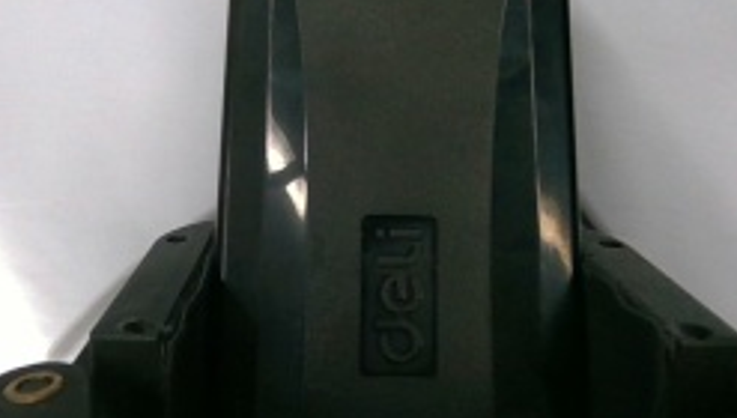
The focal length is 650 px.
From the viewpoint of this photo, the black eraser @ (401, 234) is 78 mm away.
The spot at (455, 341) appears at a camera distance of 77 mm.
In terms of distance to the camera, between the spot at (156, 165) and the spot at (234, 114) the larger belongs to the spot at (156, 165).
